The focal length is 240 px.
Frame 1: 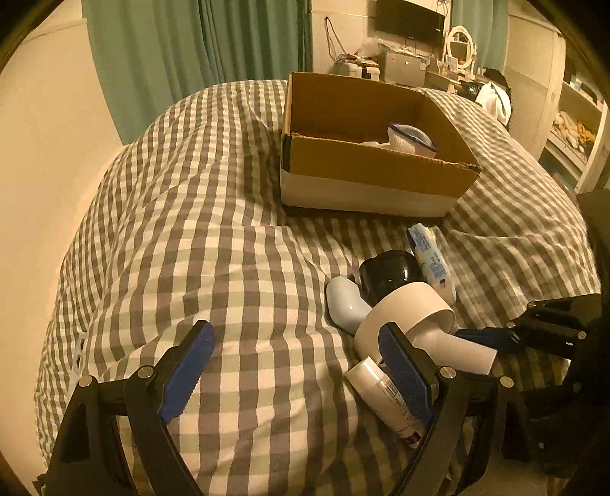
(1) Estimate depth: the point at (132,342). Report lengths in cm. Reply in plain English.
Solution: From the viewpoint of this photo, the point at (132,342) is 11.0 cm away.
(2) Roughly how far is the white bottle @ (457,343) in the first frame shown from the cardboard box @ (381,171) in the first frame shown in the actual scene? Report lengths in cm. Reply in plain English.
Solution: As the crow flies, the white bottle @ (457,343) in the first frame shown to the cardboard box @ (381,171) in the first frame shown is 16.2 cm.
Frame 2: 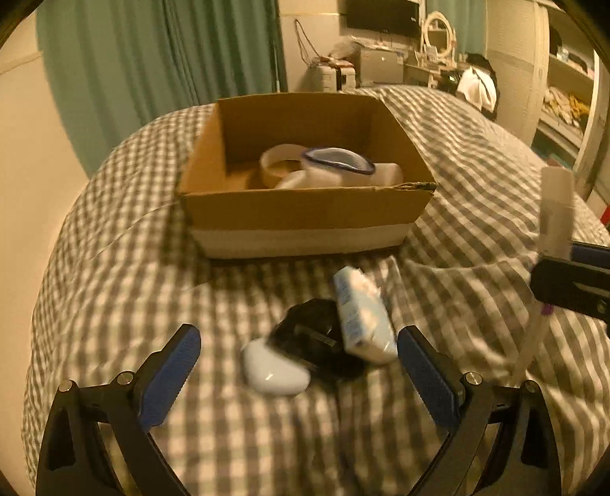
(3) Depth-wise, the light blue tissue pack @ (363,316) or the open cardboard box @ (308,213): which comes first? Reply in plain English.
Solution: In this photo, of the light blue tissue pack @ (363,316) and the open cardboard box @ (308,213), the one closer to the camera is the light blue tissue pack.
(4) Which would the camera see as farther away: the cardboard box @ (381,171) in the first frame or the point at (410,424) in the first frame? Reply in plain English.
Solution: Of the cardboard box @ (381,171) in the first frame and the point at (410,424) in the first frame, the one farther from the camera is the cardboard box @ (381,171) in the first frame.
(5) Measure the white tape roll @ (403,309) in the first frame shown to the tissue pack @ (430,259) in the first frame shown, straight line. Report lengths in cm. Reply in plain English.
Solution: The segment joining the white tape roll @ (403,309) in the first frame shown and the tissue pack @ (430,259) in the first frame shown has a length of 7.2 cm.
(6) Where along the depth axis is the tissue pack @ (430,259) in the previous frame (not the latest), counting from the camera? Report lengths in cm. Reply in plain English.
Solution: The camera sees the tissue pack @ (430,259) in the previous frame (not the latest) at a depth of 17.8 cm.
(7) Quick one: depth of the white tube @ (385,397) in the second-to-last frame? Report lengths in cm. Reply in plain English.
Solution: In camera coordinates, the white tube @ (385,397) in the second-to-last frame has a depth of 11.4 cm.
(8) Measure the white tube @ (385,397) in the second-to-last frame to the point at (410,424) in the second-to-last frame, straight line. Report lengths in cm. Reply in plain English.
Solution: From the white tube @ (385,397) in the second-to-last frame to the point at (410,424) in the second-to-last frame it is 2.5 cm.
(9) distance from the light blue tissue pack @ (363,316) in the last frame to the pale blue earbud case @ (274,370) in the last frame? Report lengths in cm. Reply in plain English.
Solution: The light blue tissue pack @ (363,316) in the last frame and the pale blue earbud case @ (274,370) in the last frame sit about 7.6 cm from each other.
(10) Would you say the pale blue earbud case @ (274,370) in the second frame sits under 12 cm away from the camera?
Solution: no
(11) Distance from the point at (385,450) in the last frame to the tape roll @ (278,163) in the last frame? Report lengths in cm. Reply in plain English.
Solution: The straight-line distance between the tape roll @ (278,163) in the last frame and the point at (385,450) in the last frame is 35.9 cm.
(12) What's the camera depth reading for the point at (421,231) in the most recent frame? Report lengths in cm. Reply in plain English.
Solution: The scene depth at the point at (421,231) in the most recent frame is 24.2 cm.
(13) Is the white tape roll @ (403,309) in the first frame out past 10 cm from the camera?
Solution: yes
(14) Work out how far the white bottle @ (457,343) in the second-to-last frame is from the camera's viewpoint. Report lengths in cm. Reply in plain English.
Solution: The white bottle @ (457,343) in the second-to-last frame is at a depth of 11.6 cm.
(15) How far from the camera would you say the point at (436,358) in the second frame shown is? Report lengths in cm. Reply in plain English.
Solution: Looking through the camera, the point at (436,358) in the second frame shown is about 8.0 cm away.
